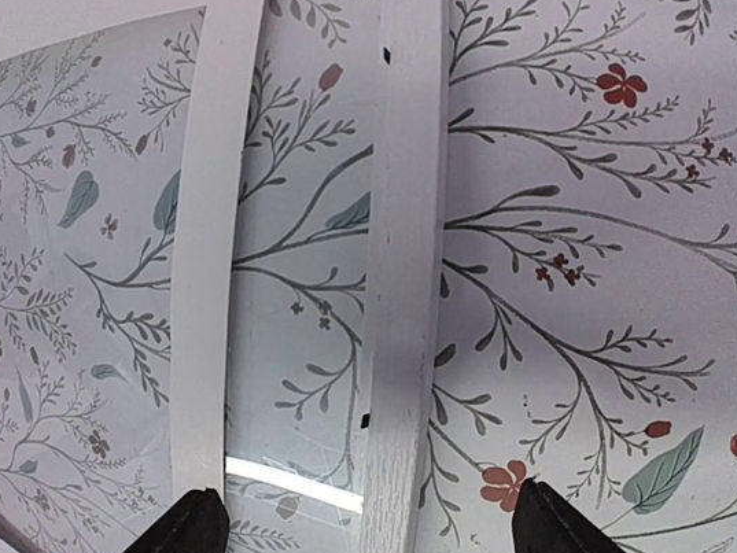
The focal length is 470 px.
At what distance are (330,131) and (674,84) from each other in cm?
11.0

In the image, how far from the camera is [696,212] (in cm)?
11.2

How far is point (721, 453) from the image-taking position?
0.110m

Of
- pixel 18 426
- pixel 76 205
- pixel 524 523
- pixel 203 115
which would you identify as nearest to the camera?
pixel 524 523

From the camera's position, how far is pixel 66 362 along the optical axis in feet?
0.624

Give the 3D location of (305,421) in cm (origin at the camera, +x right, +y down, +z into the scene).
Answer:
(-2.1, 4.9, 15.1)

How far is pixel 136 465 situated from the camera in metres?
0.178

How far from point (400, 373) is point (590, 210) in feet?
0.244

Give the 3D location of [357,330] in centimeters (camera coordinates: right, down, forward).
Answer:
(-0.3, 1.7, 14.5)

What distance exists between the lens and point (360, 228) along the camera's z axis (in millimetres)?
143

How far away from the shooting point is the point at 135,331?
17.4 centimetres

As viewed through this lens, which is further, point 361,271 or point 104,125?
point 104,125

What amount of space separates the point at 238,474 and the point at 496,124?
0.151 metres

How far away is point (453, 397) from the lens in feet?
0.447

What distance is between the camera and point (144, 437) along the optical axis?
175 mm

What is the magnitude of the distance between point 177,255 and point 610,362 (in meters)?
0.151

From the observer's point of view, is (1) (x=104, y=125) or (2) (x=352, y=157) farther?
(1) (x=104, y=125)

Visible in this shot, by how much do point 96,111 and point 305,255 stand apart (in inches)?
5.01

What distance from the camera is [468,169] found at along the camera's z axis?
0.133m

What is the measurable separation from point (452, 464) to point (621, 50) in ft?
0.453

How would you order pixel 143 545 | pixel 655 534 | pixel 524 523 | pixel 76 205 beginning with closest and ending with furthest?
pixel 143 545
pixel 524 523
pixel 655 534
pixel 76 205

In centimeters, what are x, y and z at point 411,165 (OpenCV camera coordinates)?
(1.3, -3.3, 13.8)

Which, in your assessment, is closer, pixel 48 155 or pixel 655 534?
pixel 655 534
